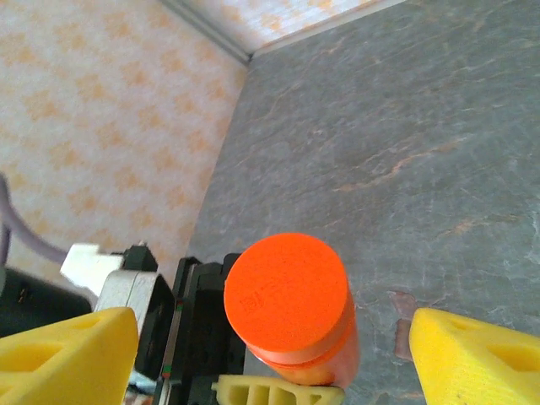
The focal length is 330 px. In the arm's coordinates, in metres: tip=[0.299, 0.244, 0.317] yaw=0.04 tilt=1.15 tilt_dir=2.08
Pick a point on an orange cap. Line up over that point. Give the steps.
Orange cap: at (289, 305)
Spot straight below the gripper: (524, 358)
Offset right in the picture ≈ -0.018 m
Offset up in the picture ≈ 0.011 m
Picture right, in the arm's axes = (cos(yaw), sin(yaw)) = (cos(0.04), sin(0.04)) = (0.999, 0.040)
Picture up, in the arm's axes = (-sin(yaw), cos(yaw)) = (-0.040, 0.999)
Move = offset right * picture right + offset up * picture up = -0.018 * (0.999, 0.040) + 0.011 * (-0.040, 0.999) = (-0.018, 0.010) m
Goal = tip + move = (0.299, 0.244) + (-0.018, 0.010) = (0.281, 0.254) m
Distance to move = sqrt((-0.018)^2 + 0.010^2) = 0.021 m
Already lined up (within 0.02 m)? 0.021 >= 0.02, so no
